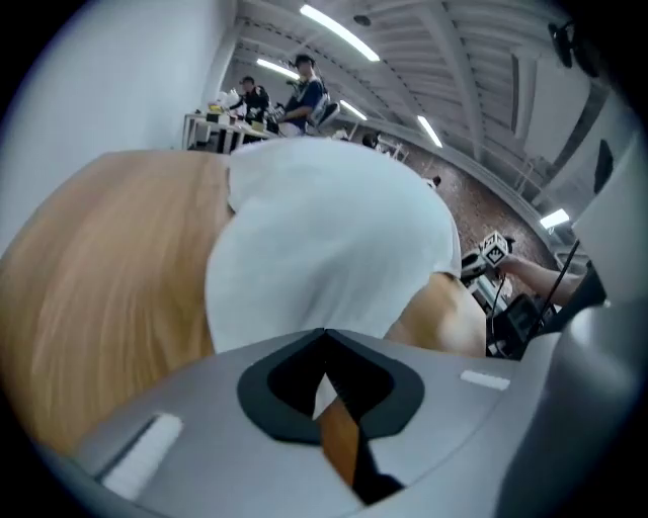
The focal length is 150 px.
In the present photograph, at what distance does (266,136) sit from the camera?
48.83 inches

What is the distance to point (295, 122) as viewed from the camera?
4.396 feet

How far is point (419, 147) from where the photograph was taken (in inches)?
147.85

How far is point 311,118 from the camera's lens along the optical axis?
51.85 inches

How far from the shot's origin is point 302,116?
129.5 cm

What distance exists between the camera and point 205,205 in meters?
0.190

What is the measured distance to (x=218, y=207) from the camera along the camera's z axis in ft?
0.664

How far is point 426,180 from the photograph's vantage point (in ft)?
10.314
